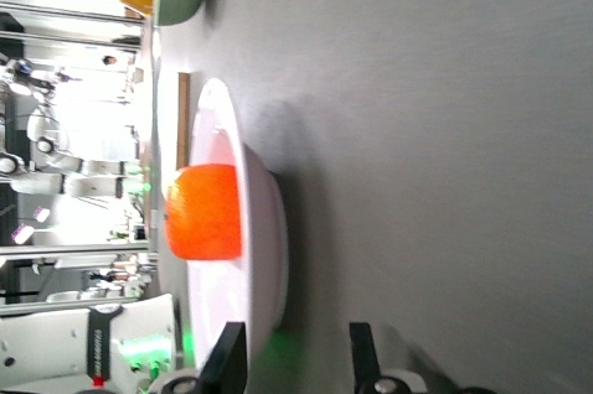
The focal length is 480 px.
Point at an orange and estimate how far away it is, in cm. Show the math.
Position in the image: (204, 217)
Edge pixels: (200, 165), (204, 259)
Size in the image = sqrt((204 - 200)^2 + (259 - 165)^2) = 94 px
Real size: about 6.0 cm
Depth = focal length * real size / size in the image = 480 * 6.0 / 94 = 30.6 cm
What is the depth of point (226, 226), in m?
0.291
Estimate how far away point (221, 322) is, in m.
0.344
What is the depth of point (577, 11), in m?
0.098
